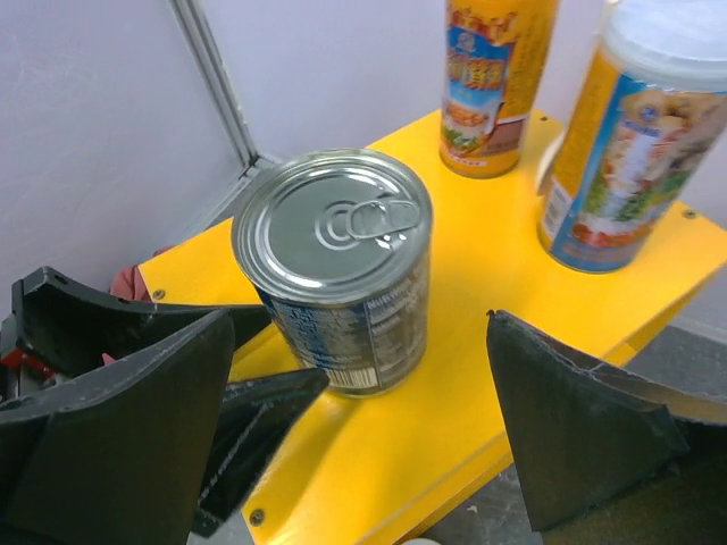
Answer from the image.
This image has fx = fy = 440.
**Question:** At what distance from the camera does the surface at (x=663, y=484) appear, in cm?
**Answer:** 6.4

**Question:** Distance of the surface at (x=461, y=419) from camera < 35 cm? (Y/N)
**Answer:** Y

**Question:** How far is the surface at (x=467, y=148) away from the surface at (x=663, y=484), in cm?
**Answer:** 28.3

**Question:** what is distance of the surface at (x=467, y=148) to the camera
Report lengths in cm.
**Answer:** 31.8

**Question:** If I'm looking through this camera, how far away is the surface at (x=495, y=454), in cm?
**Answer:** 34.1

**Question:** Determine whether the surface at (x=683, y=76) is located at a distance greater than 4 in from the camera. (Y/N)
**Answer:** Y

